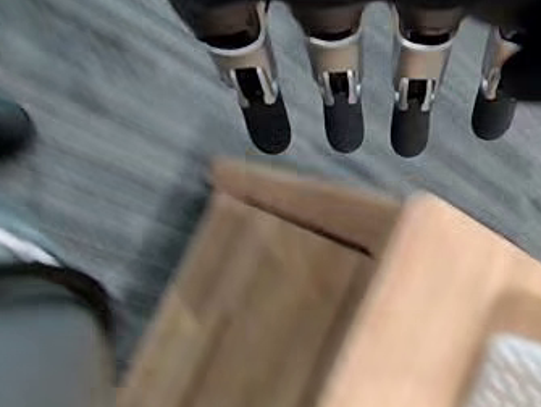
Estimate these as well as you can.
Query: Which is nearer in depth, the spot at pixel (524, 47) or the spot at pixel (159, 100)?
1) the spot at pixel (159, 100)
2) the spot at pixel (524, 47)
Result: 2
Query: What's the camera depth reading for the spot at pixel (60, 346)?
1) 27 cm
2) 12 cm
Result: 2
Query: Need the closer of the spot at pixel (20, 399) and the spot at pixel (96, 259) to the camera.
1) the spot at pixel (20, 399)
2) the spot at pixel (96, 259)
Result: 1
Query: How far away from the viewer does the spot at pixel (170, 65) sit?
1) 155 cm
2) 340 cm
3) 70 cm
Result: 3
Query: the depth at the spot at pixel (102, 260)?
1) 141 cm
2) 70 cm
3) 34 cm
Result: 2
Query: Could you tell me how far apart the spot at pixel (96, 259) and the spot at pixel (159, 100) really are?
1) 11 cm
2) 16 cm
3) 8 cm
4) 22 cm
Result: 4
